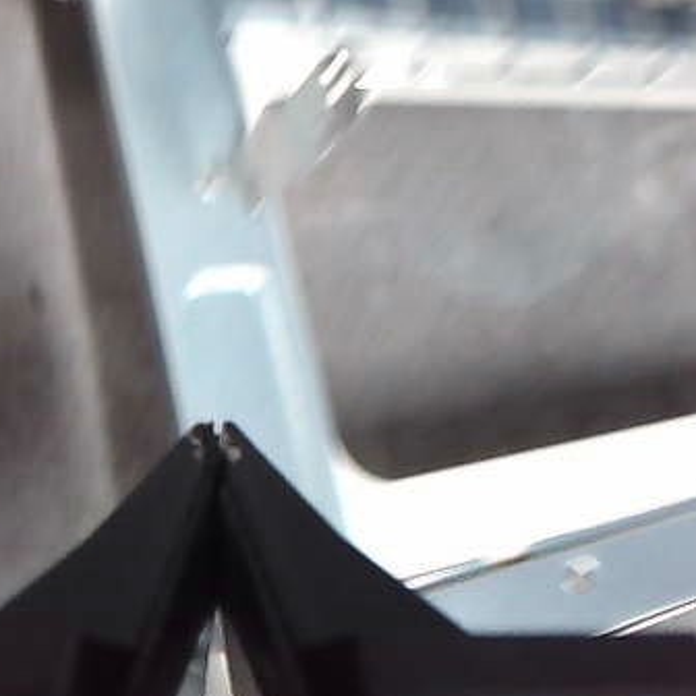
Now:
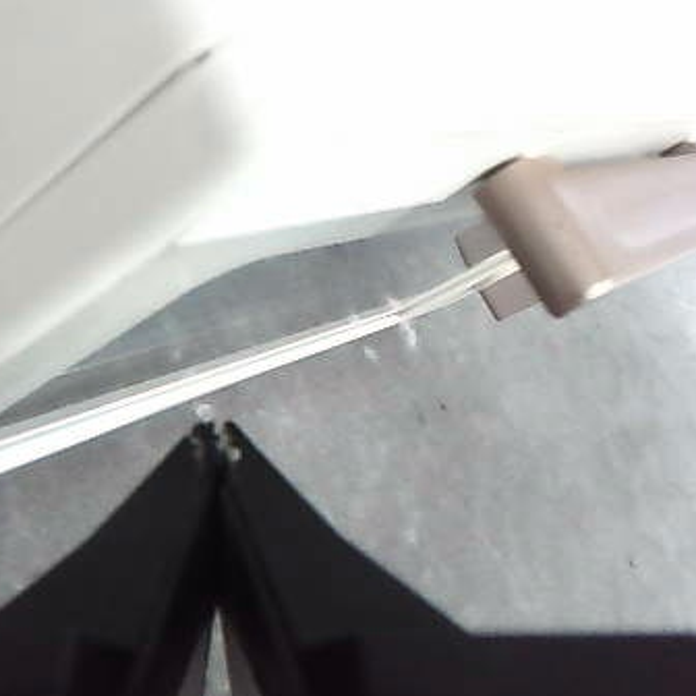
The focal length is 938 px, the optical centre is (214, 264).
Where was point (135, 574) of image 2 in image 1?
on the gripper
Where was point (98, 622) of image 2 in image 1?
on the gripper
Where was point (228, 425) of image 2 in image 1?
on the gripper
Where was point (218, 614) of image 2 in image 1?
on the gripper
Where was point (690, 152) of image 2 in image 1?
out of view
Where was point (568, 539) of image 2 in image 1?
out of view
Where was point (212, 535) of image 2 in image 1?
on the gripper
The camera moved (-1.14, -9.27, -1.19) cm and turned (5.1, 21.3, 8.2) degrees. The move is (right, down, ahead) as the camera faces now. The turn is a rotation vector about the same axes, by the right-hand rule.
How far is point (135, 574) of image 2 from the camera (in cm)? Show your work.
Same point in image 1: it moves with the camera, so can't triangulate
Depth ≈ 8.8 cm
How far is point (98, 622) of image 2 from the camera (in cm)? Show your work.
Same point in image 1: it moves with the camera, so can't triangulate
Depth ≈ 8.0 cm
